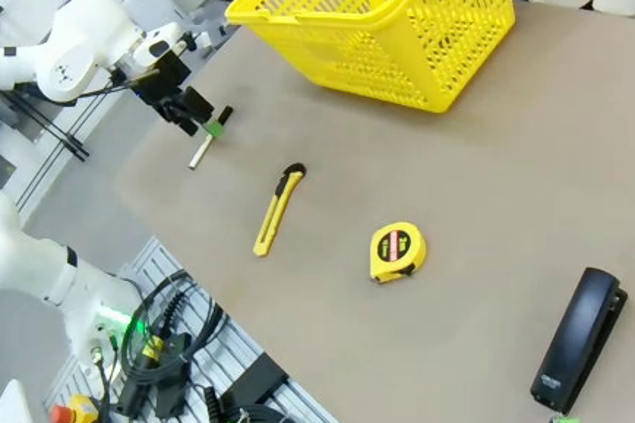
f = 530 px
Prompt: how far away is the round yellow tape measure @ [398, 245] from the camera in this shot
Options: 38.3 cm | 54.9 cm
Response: 54.9 cm

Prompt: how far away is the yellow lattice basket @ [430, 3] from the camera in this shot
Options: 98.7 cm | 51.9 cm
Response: 51.9 cm

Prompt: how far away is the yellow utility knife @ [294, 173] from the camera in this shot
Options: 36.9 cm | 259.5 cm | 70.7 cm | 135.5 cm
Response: 70.7 cm

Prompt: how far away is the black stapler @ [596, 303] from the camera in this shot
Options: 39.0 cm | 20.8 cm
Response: 39.0 cm

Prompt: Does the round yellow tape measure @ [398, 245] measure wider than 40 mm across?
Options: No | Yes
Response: Yes

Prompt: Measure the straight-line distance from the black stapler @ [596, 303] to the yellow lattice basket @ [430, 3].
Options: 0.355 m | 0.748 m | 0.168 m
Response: 0.355 m

